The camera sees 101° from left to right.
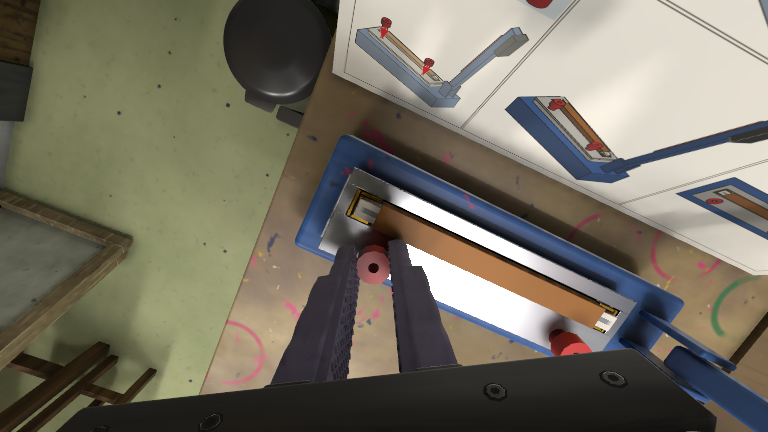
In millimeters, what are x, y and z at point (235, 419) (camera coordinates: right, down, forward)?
(-31, 42, 66)

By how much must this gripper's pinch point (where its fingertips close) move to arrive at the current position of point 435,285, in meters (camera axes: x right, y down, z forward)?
(0.043, 0.020, 0.017)

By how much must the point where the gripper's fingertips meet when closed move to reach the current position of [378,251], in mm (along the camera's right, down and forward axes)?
(3, -7, -12)

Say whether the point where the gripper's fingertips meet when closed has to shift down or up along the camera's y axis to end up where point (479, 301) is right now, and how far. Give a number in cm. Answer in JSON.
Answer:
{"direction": "down", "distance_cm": 3.2}

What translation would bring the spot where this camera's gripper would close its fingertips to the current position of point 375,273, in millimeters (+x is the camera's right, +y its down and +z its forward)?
(1, 7, -10)

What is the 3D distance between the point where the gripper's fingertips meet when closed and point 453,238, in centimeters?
5.4

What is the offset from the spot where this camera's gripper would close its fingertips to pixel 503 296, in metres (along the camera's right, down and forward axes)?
(0.091, 0.029, 0.020)

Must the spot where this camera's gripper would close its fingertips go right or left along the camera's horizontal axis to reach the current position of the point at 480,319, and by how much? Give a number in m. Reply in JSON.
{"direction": "right", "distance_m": 0.082}

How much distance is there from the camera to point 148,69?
3.513 ft

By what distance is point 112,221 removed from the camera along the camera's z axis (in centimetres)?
119.1

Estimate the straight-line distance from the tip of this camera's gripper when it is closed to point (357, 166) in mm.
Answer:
65

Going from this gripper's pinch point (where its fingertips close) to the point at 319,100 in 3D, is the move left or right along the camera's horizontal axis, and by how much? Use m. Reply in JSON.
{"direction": "left", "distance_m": 0.045}

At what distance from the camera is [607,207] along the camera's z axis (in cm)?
28.3

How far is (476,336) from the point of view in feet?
1.02

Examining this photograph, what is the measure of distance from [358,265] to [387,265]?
0.058 feet

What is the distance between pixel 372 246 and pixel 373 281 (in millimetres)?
22

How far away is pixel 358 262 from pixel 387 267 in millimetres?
18

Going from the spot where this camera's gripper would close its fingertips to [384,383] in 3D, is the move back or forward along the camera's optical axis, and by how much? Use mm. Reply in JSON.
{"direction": "back", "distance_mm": 136}

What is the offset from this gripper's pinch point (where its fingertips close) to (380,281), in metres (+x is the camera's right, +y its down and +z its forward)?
(0.005, 0.012, -0.009)

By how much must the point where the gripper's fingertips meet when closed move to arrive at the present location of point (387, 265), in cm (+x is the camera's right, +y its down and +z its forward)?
(0.9, 0.2, -1.1)
